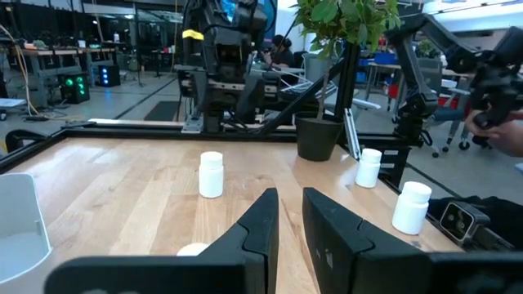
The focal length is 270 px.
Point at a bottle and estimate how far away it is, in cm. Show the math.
Pixel: (411, 209)
Edge pixels: (405, 232), (418, 182)
Apparent size = sqrt((418 - 405)**2 + (232 - 182)**2) = 52 px
Real size ~ 7.9 cm
Distance from the camera = focal length * real size / apparent size = 270 * 7.9 / 52 = 41.0 cm
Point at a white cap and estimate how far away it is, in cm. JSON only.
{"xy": [417, 192], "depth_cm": 37.6}
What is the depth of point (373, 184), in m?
0.534
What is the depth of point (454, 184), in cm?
232.1
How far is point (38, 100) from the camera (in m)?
4.006
